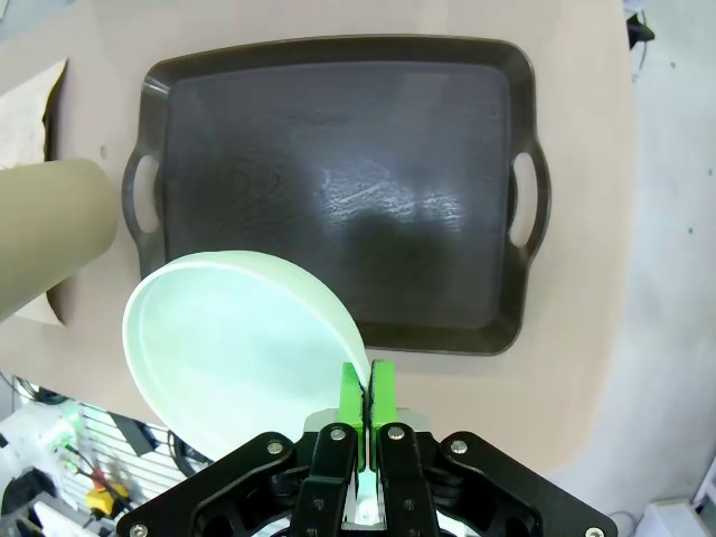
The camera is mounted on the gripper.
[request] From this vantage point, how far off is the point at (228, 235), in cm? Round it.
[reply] 40 cm
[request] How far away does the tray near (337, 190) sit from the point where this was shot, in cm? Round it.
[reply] 37 cm
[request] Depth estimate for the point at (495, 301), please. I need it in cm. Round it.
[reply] 37 cm
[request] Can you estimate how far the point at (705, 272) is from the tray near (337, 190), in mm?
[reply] 1483 mm
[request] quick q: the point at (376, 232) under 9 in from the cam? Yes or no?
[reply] no
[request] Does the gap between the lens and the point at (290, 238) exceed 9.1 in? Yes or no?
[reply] yes
